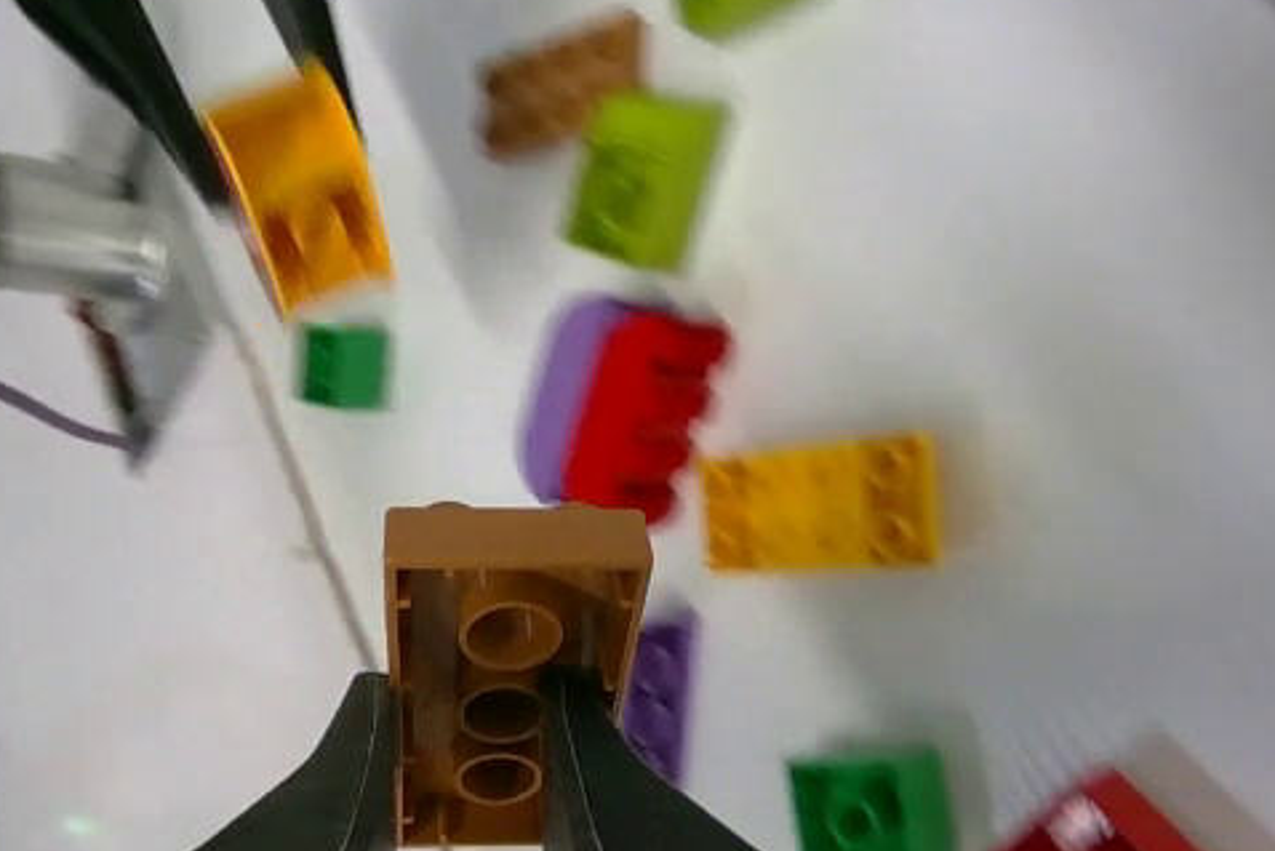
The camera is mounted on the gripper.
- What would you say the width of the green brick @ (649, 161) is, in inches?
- Best guess: 1.4 inches.
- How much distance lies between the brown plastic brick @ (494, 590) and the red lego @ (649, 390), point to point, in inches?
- I'd say 6.6 inches.
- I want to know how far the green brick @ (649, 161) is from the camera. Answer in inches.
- Depth: 11.3 inches.
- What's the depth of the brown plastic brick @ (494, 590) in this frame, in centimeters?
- 12.5 centimeters or so.
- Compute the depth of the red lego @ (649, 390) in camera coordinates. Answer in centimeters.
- I'd say 28.1 centimeters.
